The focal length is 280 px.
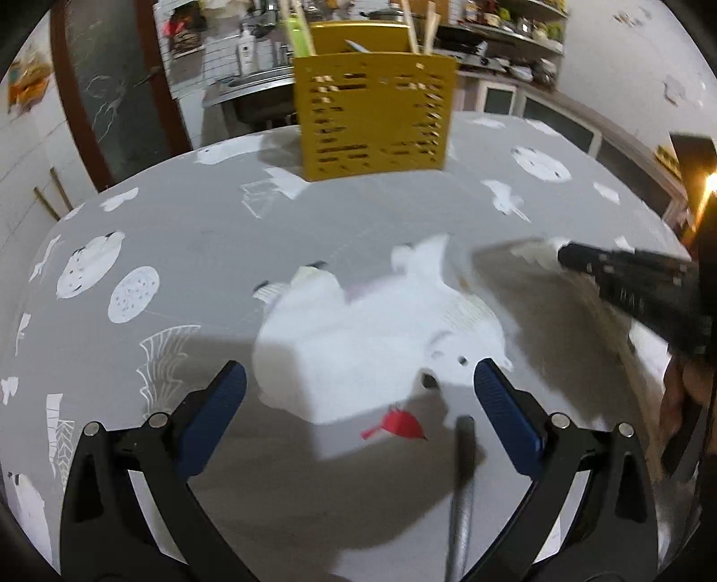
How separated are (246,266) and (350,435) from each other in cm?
13.7

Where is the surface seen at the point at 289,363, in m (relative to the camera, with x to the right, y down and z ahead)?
(-0.038, 0.043, 0.147)

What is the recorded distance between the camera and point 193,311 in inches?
6.59

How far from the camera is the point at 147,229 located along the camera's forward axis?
8.92 inches

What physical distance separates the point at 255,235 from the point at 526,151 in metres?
0.39

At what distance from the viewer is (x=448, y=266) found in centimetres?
18.8

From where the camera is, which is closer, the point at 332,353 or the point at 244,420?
the point at 244,420

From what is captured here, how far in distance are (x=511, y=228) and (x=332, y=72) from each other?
0.20 metres

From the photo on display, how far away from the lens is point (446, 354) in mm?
148

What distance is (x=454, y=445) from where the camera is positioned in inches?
4.58

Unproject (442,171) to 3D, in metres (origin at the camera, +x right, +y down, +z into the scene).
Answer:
(0.091, -0.125, 0.273)

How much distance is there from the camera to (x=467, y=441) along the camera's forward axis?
0.12m

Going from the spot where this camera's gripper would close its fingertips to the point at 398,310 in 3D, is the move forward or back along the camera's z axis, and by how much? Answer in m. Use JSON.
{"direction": "forward", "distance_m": 0.036}

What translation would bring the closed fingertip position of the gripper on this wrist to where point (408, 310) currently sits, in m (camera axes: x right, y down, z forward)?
(0.031, -0.020, 0.036)

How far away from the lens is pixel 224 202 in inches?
9.59

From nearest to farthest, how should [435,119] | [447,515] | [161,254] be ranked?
[447,515], [161,254], [435,119]

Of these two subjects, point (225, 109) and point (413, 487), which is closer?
point (413, 487)

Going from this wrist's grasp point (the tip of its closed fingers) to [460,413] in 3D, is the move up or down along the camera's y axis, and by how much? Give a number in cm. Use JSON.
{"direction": "down", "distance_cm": 3.2}

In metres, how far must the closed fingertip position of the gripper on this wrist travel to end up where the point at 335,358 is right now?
0.02

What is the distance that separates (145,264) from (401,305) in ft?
0.73

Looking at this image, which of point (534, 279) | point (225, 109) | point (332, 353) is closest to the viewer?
point (332, 353)

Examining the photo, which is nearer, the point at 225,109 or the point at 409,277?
the point at 409,277

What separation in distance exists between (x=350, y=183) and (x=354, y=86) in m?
0.10

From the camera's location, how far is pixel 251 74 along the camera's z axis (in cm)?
90.8

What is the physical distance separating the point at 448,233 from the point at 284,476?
0.658 feet

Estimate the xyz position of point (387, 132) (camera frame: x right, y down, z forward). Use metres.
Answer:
(0.028, -0.148, 0.236)

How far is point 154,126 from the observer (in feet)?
3.13
